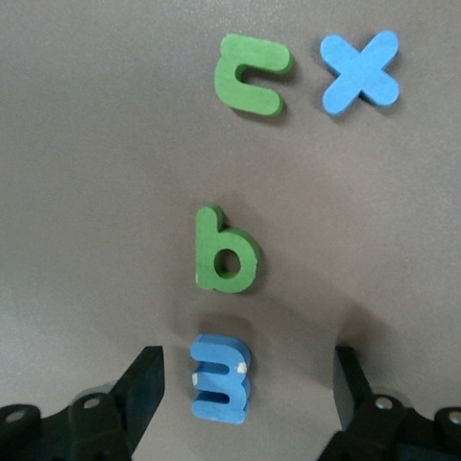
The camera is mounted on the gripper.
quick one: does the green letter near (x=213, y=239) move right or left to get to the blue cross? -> right
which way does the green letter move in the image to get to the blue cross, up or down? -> up
